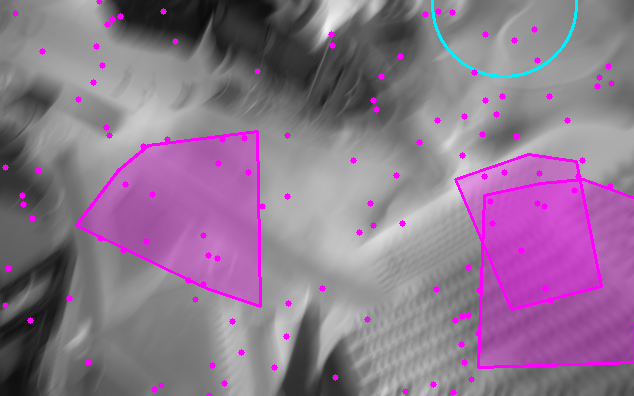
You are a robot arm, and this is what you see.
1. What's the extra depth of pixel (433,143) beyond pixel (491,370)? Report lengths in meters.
0.126 meters.
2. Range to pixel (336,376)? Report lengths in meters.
0.061 meters.
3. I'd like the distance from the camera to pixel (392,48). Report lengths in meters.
0.462 meters.
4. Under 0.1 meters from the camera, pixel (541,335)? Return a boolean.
False
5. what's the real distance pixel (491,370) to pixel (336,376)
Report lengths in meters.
0.255 meters.
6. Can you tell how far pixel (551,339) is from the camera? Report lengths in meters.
0.213 meters.
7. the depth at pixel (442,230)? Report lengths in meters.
0.234 meters.
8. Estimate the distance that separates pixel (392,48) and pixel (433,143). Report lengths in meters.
0.245 meters.
